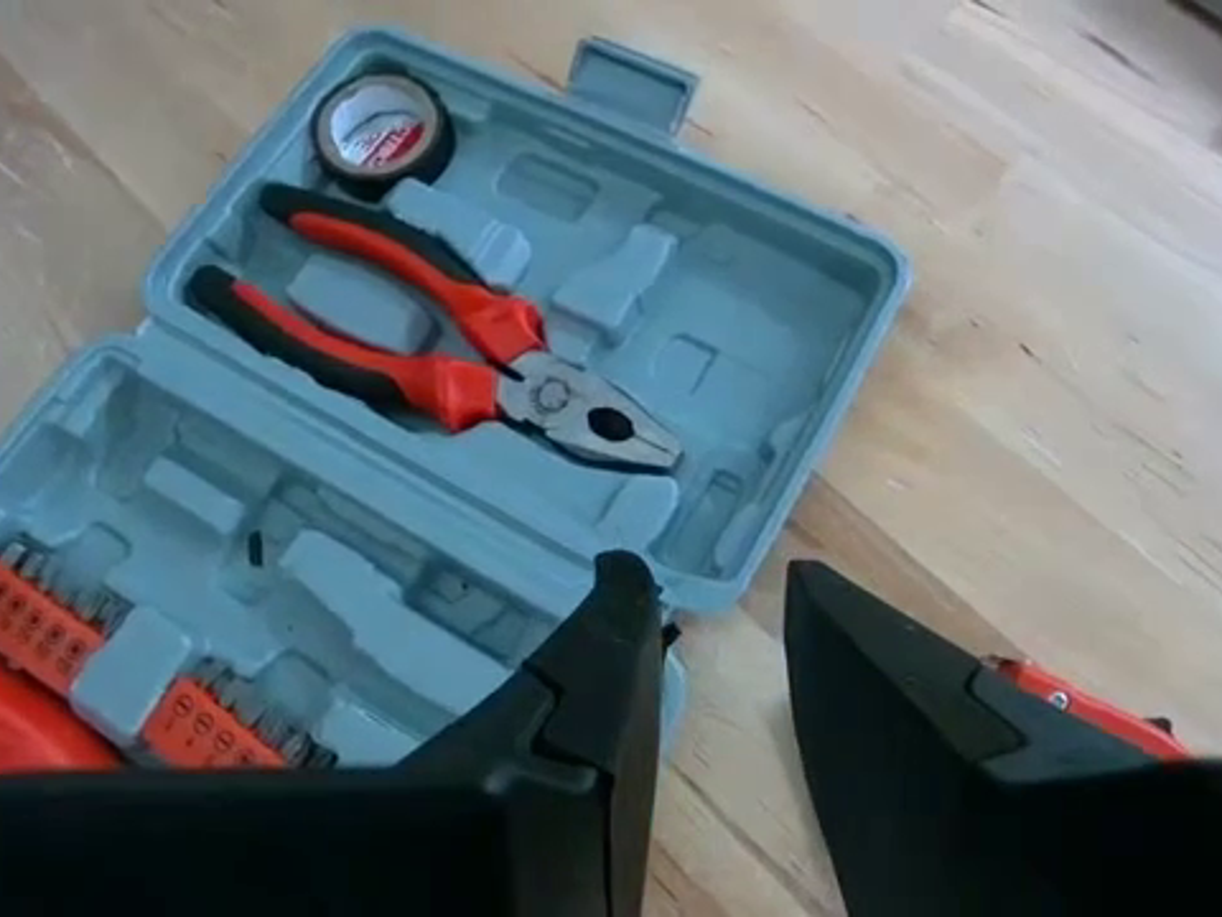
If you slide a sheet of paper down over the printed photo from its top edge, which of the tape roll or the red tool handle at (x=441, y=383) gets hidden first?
The tape roll.
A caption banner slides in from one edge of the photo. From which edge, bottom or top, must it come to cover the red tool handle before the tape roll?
Bottom.
